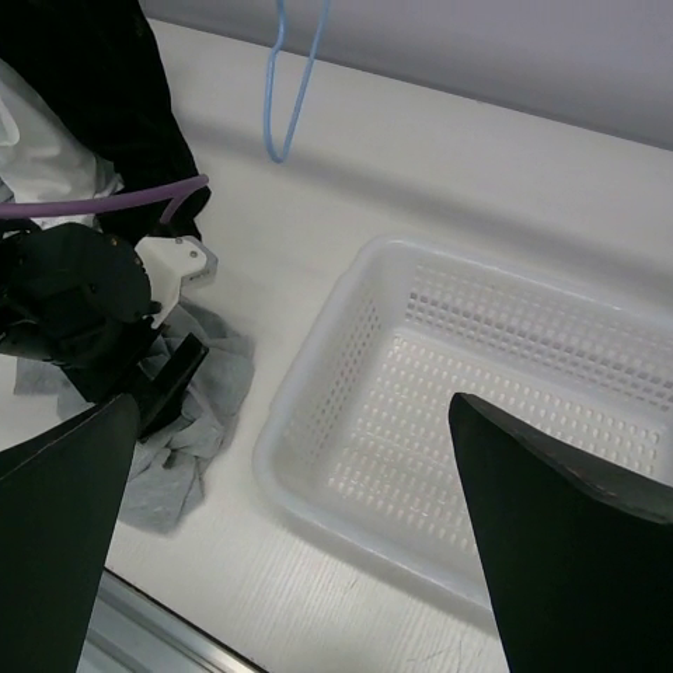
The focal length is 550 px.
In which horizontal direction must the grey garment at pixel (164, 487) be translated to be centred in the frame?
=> right
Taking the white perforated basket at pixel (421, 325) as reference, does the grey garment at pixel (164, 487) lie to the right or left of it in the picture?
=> left
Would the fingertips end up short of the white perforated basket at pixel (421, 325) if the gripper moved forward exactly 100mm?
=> Yes
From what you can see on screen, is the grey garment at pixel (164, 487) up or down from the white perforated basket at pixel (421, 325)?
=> down
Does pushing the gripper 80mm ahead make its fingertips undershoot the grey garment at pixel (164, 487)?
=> Yes
